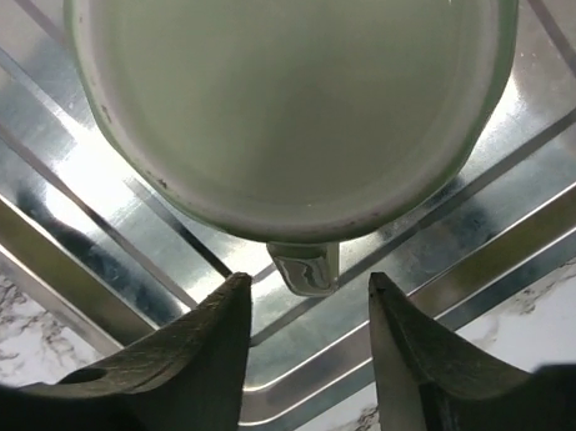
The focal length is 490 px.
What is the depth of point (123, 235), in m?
0.198
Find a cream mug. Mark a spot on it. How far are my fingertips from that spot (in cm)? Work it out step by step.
Where the fingertips would meet: pixel (309, 285), depth ~ 14.9 cm
Cream mug: pixel (296, 74), depth ~ 8.4 cm
Ahead = object depth - fingertip depth = 8.4 - 14.9 = -6.5 cm
Right of the fingertips ~ 0.0 cm
Down from the fingertips ~ -4.5 cm
Total distance = sqrt(ahead**2 + right**2 + down**2) = sqrt((-6.5)**2 + 0.0**2 + (-4.5)**2) = 7.9 cm
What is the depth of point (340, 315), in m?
0.211
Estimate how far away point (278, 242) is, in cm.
10.0
